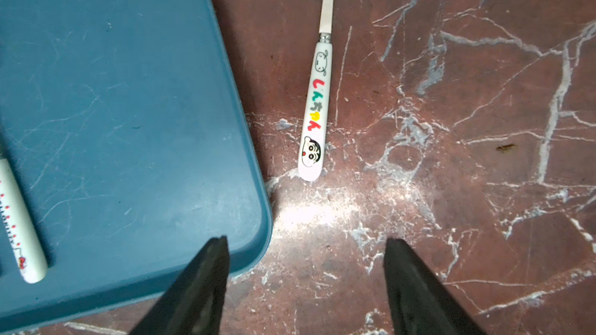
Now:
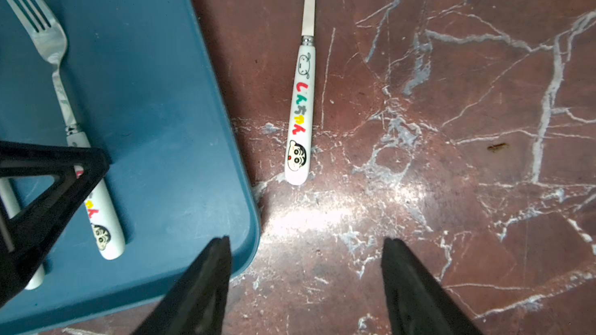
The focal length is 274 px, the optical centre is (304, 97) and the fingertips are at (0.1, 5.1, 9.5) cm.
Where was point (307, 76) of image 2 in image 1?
[324, 73]
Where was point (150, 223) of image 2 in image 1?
[159, 217]
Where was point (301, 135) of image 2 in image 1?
[316, 131]
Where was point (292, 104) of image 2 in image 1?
[308, 100]
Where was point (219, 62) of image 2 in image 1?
[235, 57]
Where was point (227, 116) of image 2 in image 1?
[243, 111]
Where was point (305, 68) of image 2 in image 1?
[322, 65]
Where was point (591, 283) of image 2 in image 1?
[590, 280]
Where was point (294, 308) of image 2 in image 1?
[303, 303]
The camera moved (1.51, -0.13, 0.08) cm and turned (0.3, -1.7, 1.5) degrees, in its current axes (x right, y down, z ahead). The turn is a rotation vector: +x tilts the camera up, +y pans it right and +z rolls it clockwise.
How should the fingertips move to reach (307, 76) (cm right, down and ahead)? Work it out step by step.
In image 1: (324, 73)
Lens distortion: small
With the camera's turn undone = (324, 73) rotated by (-0.3, 1.7, -1.5) degrees = (332, 74)
Parallax in x = 332 - 307 = 25 px
Pixels from centre = 332 - 304 = 28 px
Depth = (focal length * move right - pixels from centre * move ahead) / parallax = (274 * 1.51 - 28 * 0.08) / 25 = (413.74 - 2.24) / 25 = 411.5 / 25 = 16.5 cm
Right of the camera = (x - centre x) * depth / focal length = (307 - 304) * 16.5 / 274 = 0.2 cm
Down from the camera = (y - centre y) * depth / focal length = (76 - 97) * 16.5 / 274 = -1.3 cm
From the fingertips = (right, down, depth) - fingertips = (0.2, -1.3, 16.5) - (0.1, 5.1, 9.5) = (0.1, -6.4, 7.0) cm
Between the fingers? no
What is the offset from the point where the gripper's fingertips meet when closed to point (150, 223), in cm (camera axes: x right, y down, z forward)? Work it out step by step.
In image 1: (159, 217)
Lens distortion: small
With the camera's turn undone = (159, 217) rotated by (-0.3, 1.7, -1.5) degrees = (172, 221)
Parallax in x = 172 - 150 = 22 px
Pixels from centre = 172 - 304 = -132 px
Depth = (focal length * move right - pixels from centre * move ahead) / parallax = (274 * 1.51 - (-132) * 0.08) / 22 = (413.74 - (-10.56)) / 22 = 424.3 / 22 = 19.3 cm
Right of the camera: about -10.9 cm
Down from the camera: about 8.3 cm
From the fingertips = (right, down, depth) - fingertips = (-10.9, 8.3, 19.3) - (0.1, 5.1, 9.5) = (-11.0, 3.2, 9.8) cm
Between the fingers? no
